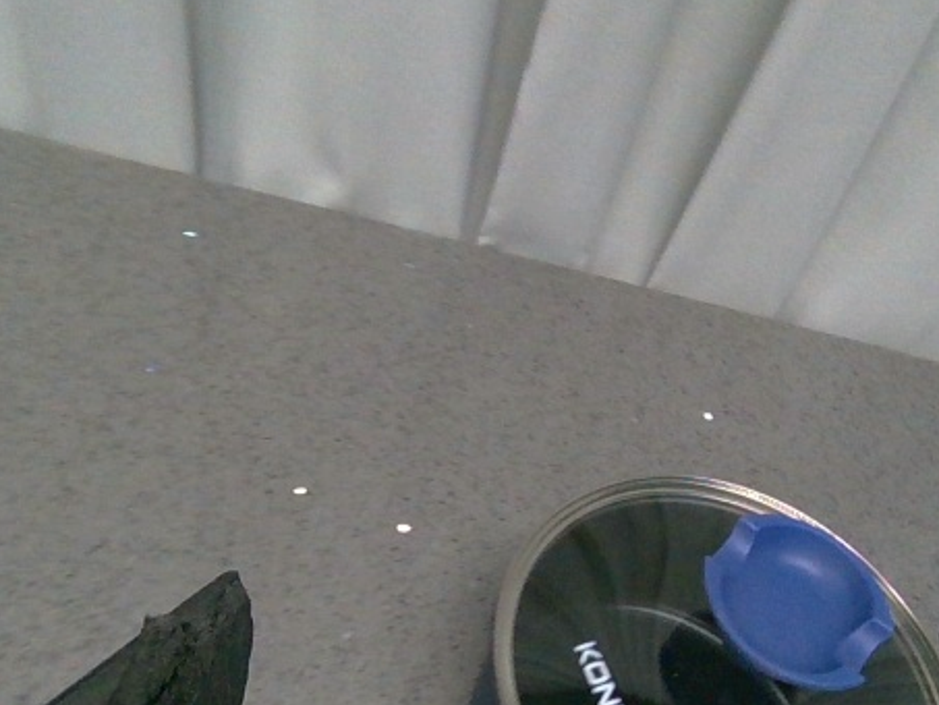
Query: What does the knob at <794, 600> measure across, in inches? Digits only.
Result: 2.2
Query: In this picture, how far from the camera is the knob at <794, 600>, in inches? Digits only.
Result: 10.2
